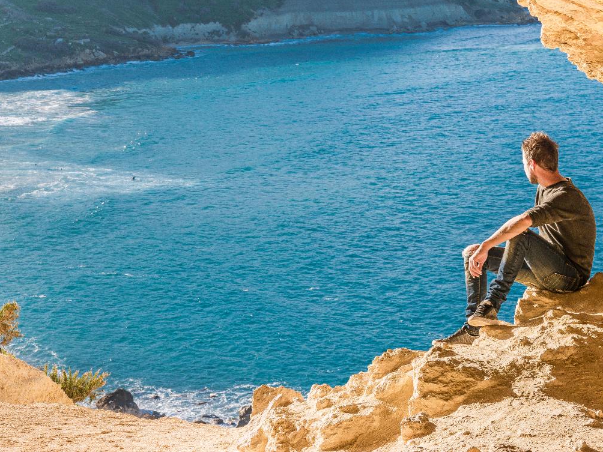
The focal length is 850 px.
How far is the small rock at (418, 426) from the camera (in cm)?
580.1
